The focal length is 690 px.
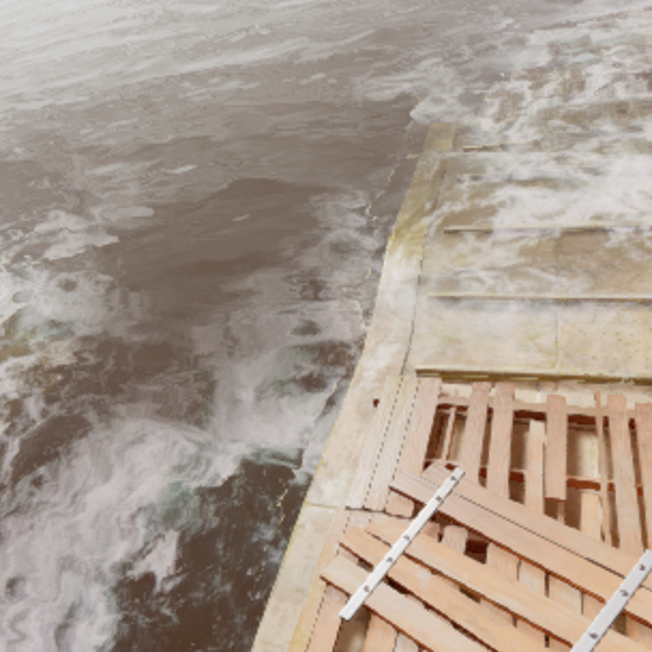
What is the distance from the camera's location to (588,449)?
25.6ft

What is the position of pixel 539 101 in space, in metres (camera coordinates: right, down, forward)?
(4.26, -4.68, 14.67)

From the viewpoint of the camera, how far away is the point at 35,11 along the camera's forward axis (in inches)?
1537

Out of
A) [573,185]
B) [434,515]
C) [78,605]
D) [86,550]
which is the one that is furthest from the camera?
[573,185]

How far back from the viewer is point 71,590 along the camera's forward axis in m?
8.61

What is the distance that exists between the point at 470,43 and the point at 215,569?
52.5 ft

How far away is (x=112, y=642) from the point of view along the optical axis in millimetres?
8125

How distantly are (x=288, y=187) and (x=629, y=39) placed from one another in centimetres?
825

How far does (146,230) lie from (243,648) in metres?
9.77

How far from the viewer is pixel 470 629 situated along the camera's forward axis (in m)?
5.97

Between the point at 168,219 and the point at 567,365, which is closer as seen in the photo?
the point at 567,365

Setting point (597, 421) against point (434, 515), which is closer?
point (434, 515)

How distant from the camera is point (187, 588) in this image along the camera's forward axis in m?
8.47

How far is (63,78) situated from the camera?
26.4m

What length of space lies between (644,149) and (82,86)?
2035 centimetres

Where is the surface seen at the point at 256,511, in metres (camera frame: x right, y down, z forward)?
(-0.96, 2.32, 9.08)

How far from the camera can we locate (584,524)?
22.2 feet

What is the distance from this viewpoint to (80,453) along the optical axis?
33.8 feet

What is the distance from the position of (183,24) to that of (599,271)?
2386 cm

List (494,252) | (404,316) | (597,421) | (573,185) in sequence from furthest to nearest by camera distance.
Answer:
(573,185) → (494,252) → (404,316) → (597,421)

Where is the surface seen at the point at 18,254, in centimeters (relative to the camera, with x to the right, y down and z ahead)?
(-735, -170, 1529)

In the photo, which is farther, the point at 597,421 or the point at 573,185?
the point at 573,185

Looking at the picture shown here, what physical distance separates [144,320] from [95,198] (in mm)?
6361
